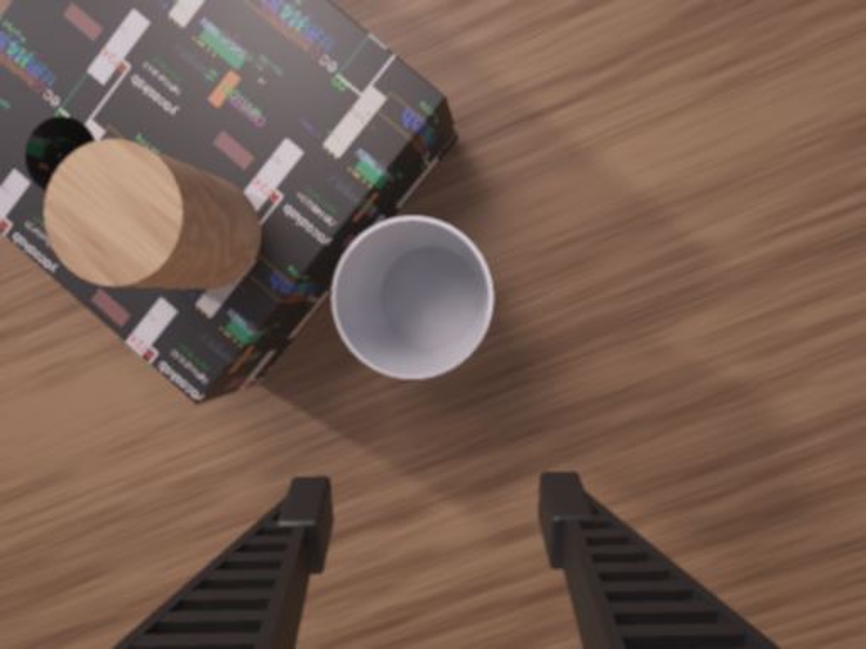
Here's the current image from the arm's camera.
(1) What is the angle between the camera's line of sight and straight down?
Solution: 7°
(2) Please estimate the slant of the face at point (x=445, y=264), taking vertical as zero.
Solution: 90°
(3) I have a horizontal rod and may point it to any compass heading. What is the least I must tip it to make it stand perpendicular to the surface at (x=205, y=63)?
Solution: 90°
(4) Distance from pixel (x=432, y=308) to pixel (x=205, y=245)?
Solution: 9.9 centimeters
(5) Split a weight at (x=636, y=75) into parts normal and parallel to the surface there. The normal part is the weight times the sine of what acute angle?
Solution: 90°
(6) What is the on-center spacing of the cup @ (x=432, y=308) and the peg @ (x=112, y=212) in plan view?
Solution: 6.9 centimeters
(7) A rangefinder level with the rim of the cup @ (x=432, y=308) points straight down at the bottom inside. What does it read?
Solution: 5.1 centimeters
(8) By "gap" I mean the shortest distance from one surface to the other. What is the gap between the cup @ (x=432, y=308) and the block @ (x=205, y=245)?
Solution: 0.7 centimeters
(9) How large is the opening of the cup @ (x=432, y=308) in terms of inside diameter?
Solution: 4.7 centimeters
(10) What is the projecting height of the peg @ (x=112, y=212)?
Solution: 5.3 centimeters
